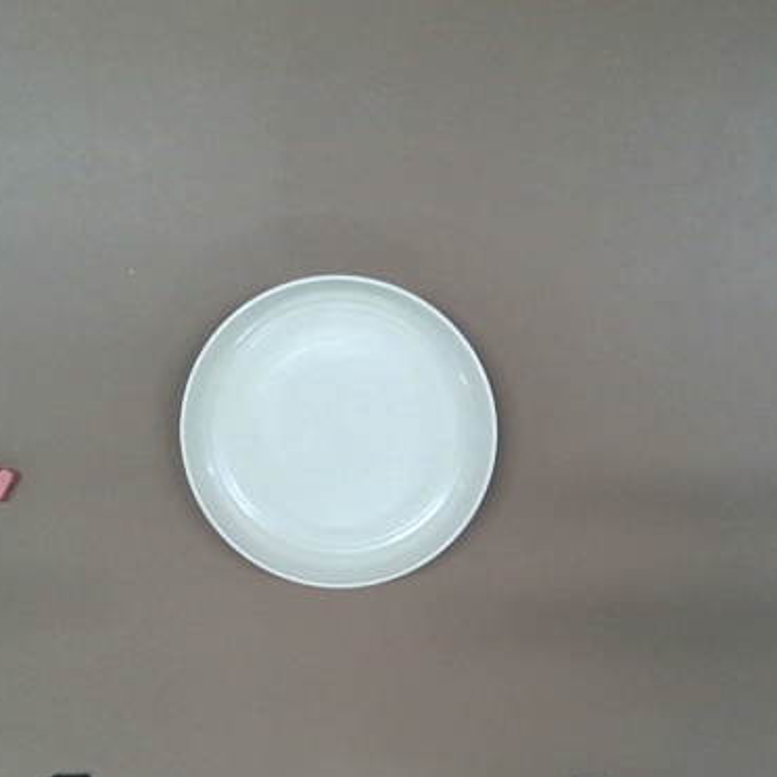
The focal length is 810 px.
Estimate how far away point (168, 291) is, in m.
0.507
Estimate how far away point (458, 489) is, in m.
0.525
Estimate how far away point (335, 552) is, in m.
0.543
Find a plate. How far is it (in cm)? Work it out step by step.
Position in the image: (337, 402)
Opposite edges: (180, 432), (496, 432)
Size in the image = 496 − 180 = 316 px
Real size ≈ 19.8 cm
Distance from the camera = focal length × real size / size in the image = 810 × 19.8 / 316 = 50.8 cm
